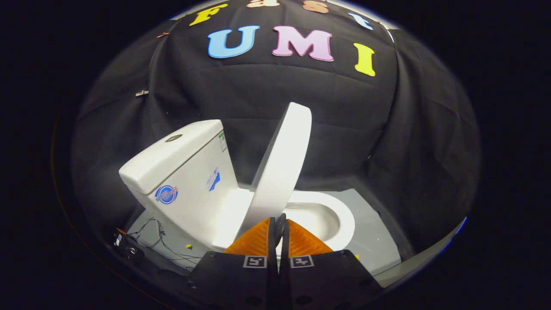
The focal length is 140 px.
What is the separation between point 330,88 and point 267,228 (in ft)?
2.653

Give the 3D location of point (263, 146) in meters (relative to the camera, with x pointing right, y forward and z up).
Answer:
(-0.104, 0.887, 0.103)

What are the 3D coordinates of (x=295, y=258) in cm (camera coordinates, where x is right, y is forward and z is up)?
(1.0, 6.8, -7.1)

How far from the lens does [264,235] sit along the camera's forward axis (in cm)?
10.6

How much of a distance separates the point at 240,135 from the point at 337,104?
24.49 inches

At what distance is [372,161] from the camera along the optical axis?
957 millimetres

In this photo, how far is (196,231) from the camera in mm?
259

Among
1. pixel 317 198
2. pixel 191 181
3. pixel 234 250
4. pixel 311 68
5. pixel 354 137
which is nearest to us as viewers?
pixel 234 250

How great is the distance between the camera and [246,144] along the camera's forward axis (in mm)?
875

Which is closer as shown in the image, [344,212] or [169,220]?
[169,220]

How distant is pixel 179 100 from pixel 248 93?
0.484m

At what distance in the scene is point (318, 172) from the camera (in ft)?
3.348

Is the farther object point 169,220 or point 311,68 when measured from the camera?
point 311,68

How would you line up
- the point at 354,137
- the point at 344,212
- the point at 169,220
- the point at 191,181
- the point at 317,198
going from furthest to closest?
the point at 354,137, the point at 317,198, the point at 344,212, the point at 191,181, the point at 169,220

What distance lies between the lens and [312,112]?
746 millimetres

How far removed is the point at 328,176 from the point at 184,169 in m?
0.994

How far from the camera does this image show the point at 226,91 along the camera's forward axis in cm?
66.4

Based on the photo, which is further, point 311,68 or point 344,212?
point 311,68

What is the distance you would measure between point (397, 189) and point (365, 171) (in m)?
0.346

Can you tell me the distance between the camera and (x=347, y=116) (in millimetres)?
753

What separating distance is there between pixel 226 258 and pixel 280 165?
0.348 feet

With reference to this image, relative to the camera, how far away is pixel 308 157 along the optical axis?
0.940 metres

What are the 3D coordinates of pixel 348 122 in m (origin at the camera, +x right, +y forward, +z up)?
(0.425, 0.775, 0.272)
